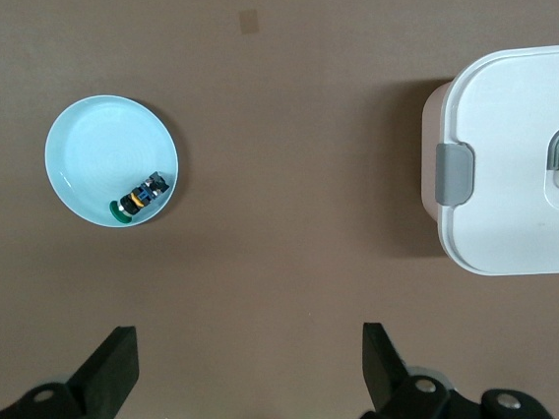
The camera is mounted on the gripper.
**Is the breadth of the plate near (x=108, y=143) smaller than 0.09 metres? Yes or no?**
No.

